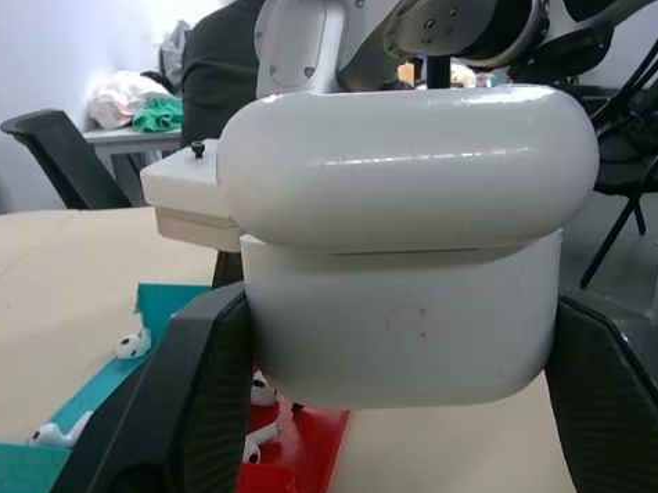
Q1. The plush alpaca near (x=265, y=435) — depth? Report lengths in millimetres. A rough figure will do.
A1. There isn't a plush alpaca in this view.

